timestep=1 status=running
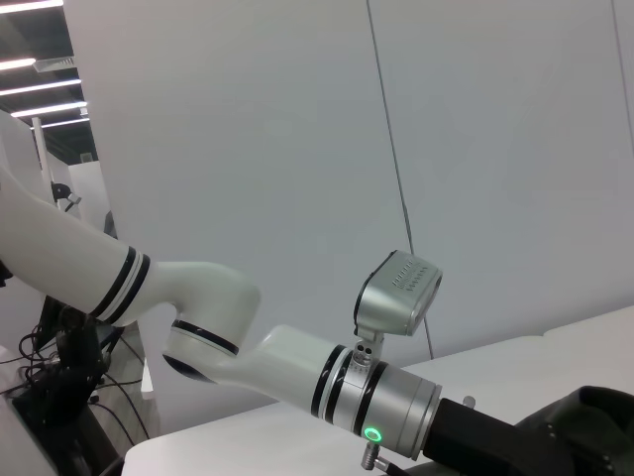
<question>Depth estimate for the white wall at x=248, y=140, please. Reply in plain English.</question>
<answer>The white wall at x=248, y=140 sits 32.6 inches from the camera.</answer>
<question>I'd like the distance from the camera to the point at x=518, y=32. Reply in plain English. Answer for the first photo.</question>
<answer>The camera is separated from the point at x=518, y=32 by 34.9 inches.</answer>
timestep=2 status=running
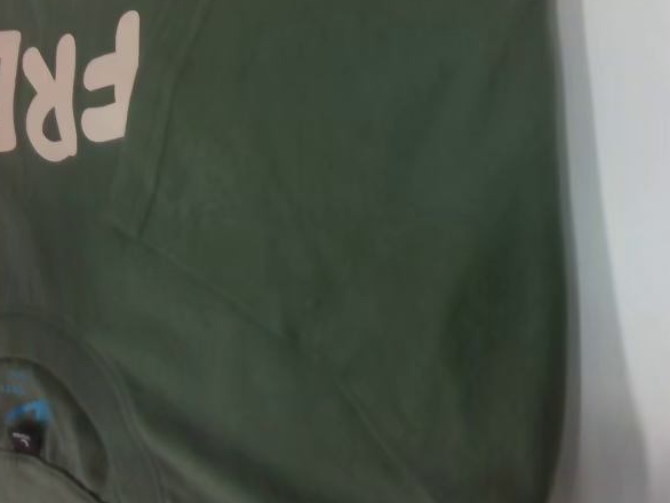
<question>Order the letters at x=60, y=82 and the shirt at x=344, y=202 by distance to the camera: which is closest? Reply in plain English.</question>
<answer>Of the two, the letters at x=60, y=82 and the shirt at x=344, y=202, the one nearest the camera is the shirt.</answer>
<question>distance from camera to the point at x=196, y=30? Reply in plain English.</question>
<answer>Along the camera's viewing axis, the point at x=196, y=30 is 10.0 inches out.</answer>
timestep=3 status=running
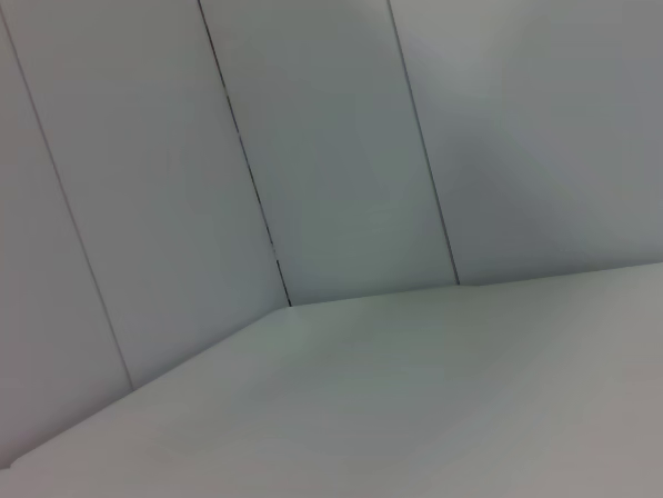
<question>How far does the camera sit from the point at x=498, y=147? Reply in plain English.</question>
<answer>The camera's distance to the point at x=498, y=147 comes out to 38.9 inches.</answer>
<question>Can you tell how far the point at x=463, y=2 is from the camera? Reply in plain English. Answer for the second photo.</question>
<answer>The distance from the camera to the point at x=463, y=2 is 7.7 inches.</answer>
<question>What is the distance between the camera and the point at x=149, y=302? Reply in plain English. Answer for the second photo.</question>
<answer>The estimated depth of the point at x=149, y=302 from the camera is 10.8 inches.</answer>
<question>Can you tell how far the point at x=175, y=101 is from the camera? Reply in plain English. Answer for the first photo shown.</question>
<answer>In camera coordinates, the point at x=175, y=101 has a depth of 31.6 inches.</answer>
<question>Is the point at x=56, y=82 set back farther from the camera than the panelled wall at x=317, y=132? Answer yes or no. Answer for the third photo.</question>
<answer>no</answer>
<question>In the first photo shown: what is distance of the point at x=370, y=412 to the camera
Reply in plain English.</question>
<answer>Looking through the camera, the point at x=370, y=412 is about 17.1 inches away.</answer>
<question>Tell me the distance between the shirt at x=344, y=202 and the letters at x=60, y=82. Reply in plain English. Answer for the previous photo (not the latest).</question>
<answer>From the shirt at x=344, y=202 to the letters at x=60, y=82 it is 6.1 inches.</answer>
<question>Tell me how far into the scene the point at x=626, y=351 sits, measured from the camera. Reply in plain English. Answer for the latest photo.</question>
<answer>Along the camera's viewing axis, the point at x=626, y=351 is 25.9 inches out.</answer>
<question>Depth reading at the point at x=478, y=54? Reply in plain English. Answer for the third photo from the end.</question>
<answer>From the lens, the point at x=478, y=54 is about 34.6 inches away.</answer>
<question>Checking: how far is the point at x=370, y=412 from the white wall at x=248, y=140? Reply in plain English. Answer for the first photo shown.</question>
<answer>distance from the point at x=370, y=412 to the white wall at x=248, y=140 is roughly 19.3 inches</answer>
